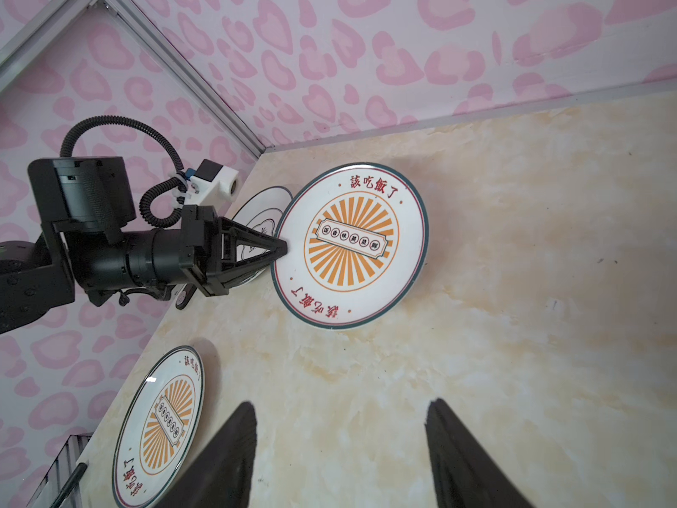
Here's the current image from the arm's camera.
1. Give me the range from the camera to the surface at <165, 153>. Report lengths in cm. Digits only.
63.9
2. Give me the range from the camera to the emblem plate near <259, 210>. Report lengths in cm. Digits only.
56.7
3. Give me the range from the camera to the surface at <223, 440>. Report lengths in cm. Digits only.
7.5
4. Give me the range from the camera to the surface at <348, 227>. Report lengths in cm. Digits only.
32.0
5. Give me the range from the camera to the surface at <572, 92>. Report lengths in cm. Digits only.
32.9
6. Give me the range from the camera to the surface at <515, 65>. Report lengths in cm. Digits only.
33.5
